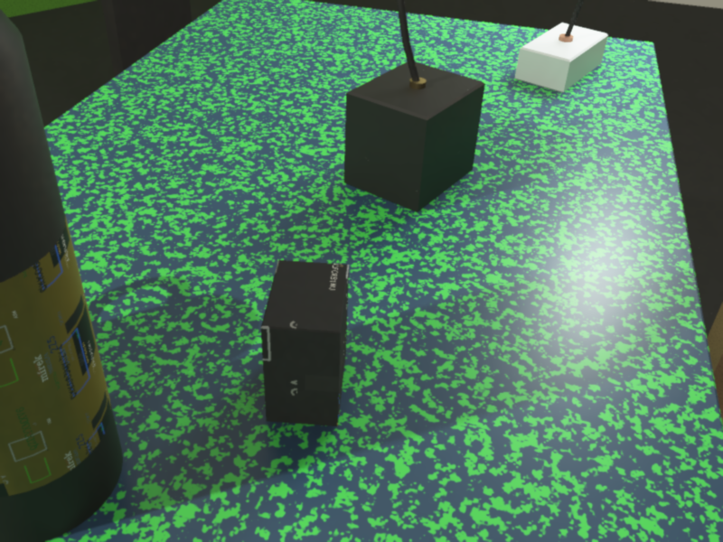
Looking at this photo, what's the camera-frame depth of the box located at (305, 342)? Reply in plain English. About 38.8 cm.
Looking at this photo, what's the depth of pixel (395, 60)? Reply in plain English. About 89.3 cm.
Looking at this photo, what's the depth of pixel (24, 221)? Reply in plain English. About 27.6 cm.
